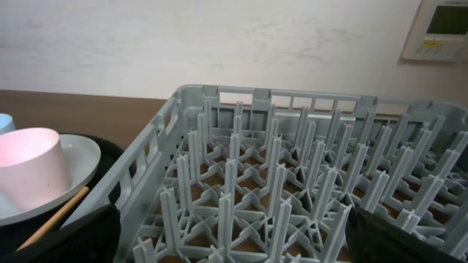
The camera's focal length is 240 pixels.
Q1. Would a line sliding down from the top of the photo reach the pink cup seen at (29,164) before the chopstick seen at (55,215)?
A1. yes

Q2. If pixel rows were numbered from the bottom of the photo upward, which of the pink cup seen at (29,164) or the chopstick seen at (55,215) would sit on a lower-numbered row?
A2. the chopstick

Q3. Imagine arms parked at each side of the frame. Which arm, right or left, would need to stretch more to reach the chopstick seen at (55,215)?
A3. right

Q4. Stitching this image onto the right end of a panorama, would the chopstick seen at (55,215) sit nearer the stitch line than the far edge?
A4. yes

